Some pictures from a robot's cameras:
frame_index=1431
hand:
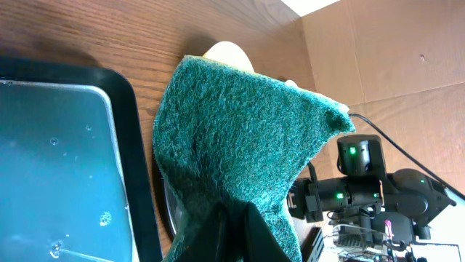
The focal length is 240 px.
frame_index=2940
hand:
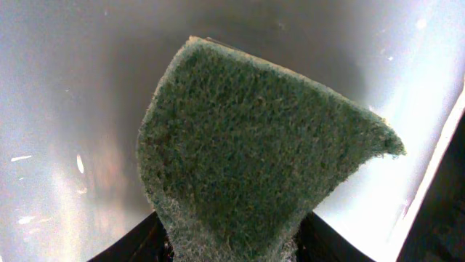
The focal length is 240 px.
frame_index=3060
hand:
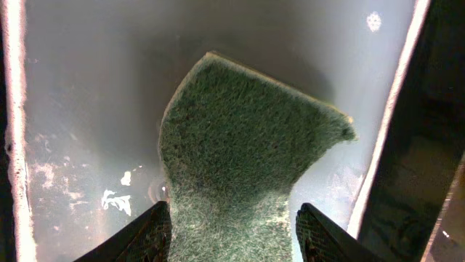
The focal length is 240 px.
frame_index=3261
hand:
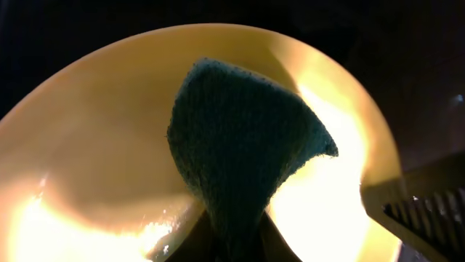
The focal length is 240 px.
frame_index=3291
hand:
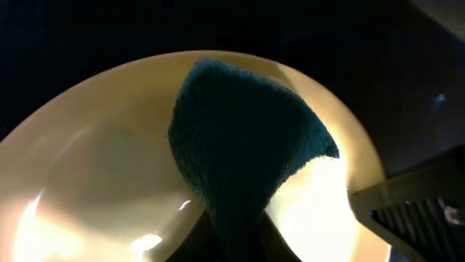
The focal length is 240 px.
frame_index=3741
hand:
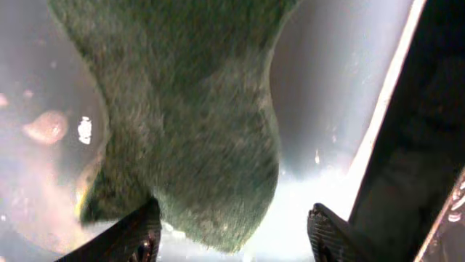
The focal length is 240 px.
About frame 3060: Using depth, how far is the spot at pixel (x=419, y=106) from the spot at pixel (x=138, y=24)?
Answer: 12.6 centimetres.
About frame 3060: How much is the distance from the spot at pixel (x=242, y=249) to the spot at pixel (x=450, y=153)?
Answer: 9.8 centimetres.
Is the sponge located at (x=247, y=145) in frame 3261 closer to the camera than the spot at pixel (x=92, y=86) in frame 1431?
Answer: Yes.
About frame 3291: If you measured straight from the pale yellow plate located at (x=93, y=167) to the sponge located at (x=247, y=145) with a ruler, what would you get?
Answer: 6.8 centimetres.
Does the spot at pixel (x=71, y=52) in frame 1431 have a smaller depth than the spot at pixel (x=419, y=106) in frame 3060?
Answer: No.
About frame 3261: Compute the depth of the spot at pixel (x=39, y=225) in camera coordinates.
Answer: 9.6 centimetres.
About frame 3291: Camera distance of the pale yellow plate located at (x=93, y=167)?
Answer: 10.0 centimetres.
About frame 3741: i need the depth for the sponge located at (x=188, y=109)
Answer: 7.8 centimetres.
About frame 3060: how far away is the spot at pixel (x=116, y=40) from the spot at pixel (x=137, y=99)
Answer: 2.5 centimetres.
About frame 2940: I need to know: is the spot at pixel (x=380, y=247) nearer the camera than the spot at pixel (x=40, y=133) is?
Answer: No.
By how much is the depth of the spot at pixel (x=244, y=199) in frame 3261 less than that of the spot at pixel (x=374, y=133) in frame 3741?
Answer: 2.8 centimetres.
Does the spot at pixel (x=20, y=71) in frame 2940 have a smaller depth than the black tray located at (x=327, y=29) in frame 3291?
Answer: Yes.
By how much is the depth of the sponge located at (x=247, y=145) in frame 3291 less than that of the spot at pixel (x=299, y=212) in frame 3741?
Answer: 3.6 centimetres.
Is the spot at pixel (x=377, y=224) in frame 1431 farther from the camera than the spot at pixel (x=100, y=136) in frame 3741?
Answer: Yes.
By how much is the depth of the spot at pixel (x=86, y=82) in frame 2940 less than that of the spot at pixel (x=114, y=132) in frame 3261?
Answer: 2.0 centimetres.
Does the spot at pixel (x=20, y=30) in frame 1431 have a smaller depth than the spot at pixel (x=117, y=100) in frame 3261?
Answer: No.
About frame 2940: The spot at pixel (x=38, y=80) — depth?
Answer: 7.6 centimetres.
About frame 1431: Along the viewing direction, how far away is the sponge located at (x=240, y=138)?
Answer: 9.1 centimetres.
